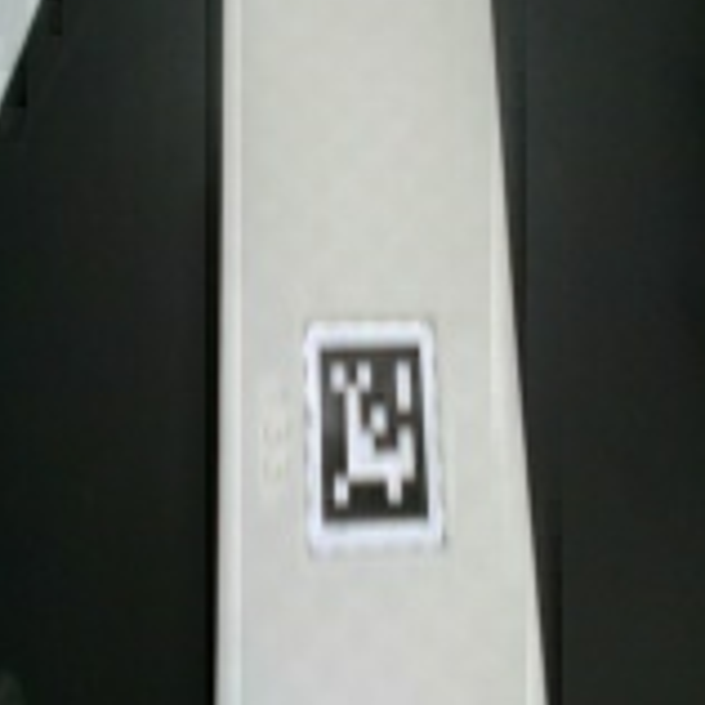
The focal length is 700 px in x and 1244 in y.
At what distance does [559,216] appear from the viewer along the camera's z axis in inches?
7.04

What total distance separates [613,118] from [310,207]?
0.300ft

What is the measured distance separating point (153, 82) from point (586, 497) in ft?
0.392

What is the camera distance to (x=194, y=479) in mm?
158

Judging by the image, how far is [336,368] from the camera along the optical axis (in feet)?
0.439

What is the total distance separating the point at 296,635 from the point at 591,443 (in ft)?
0.266

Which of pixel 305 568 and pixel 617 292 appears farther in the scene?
pixel 617 292

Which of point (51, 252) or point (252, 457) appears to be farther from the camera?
point (51, 252)

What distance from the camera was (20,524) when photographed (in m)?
0.153

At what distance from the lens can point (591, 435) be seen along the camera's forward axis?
16.7cm

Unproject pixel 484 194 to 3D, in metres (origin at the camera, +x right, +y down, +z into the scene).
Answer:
(0.027, -0.018, 0.144)

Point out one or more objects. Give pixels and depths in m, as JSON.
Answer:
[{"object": "flat white matte plastic panel", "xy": [377, 452], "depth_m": 0.131}]

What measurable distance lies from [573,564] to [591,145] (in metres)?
0.063

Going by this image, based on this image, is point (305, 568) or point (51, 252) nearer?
point (305, 568)

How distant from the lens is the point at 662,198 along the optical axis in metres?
0.182

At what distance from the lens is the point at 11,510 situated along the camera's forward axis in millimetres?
153

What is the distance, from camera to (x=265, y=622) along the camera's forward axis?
0.402 feet

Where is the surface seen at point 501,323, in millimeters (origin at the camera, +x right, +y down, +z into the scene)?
(29, -3, 138)
